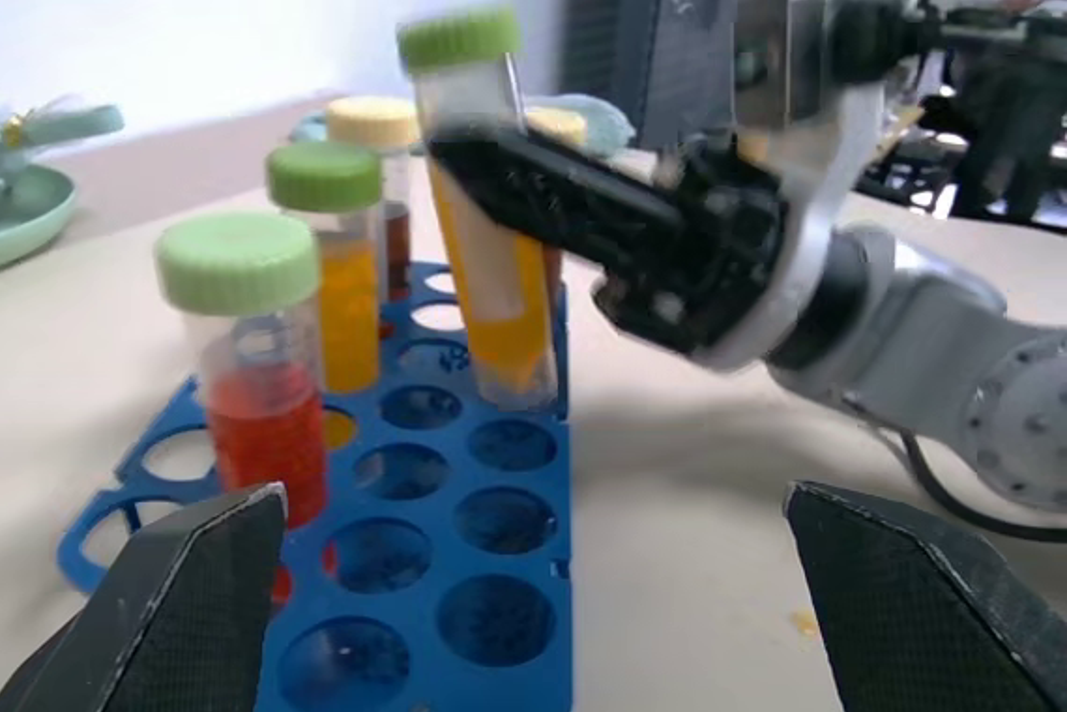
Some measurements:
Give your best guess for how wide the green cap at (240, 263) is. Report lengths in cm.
Maybe 3.5 centimetres.

